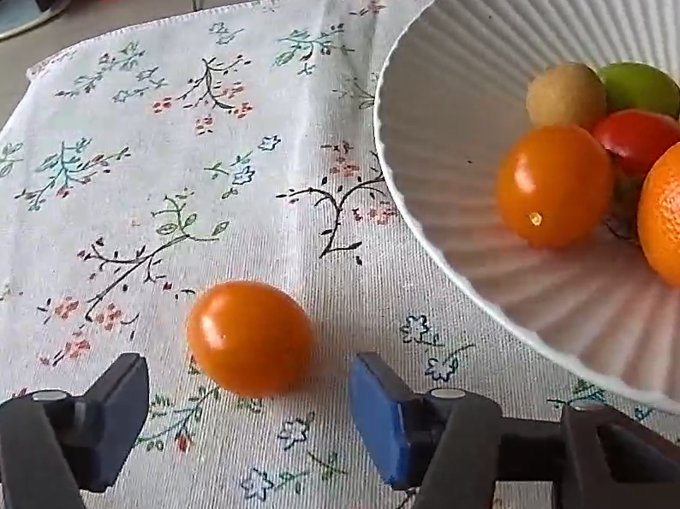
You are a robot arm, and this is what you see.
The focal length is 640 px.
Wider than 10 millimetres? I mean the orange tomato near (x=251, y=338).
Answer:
yep
